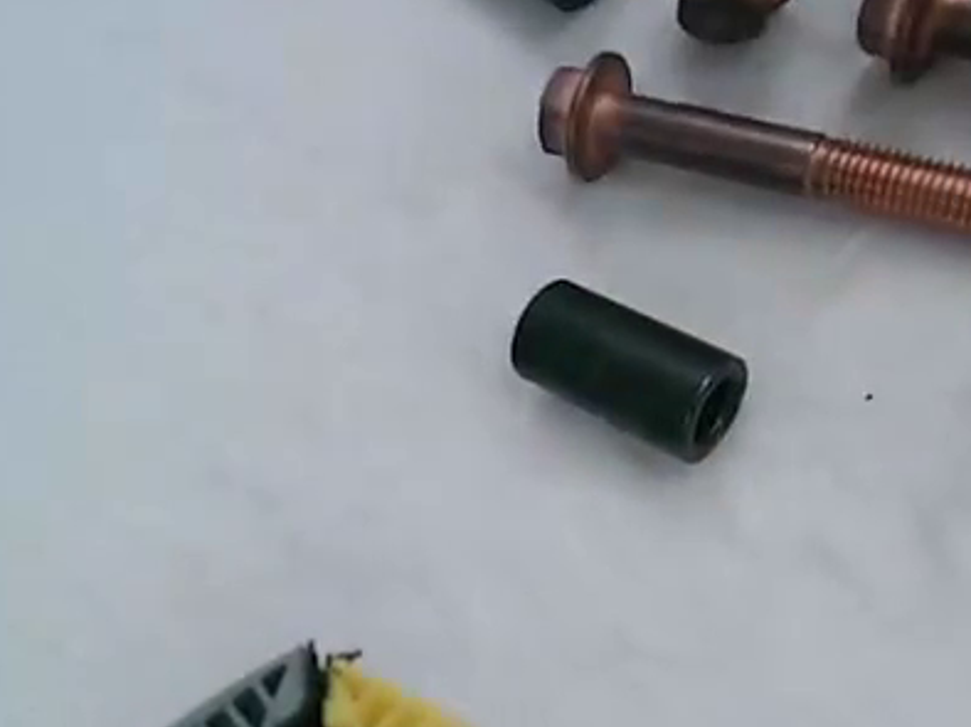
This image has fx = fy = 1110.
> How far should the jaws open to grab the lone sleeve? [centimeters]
2 cm
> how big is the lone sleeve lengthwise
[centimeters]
4 cm
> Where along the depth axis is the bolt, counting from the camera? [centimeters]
18 cm
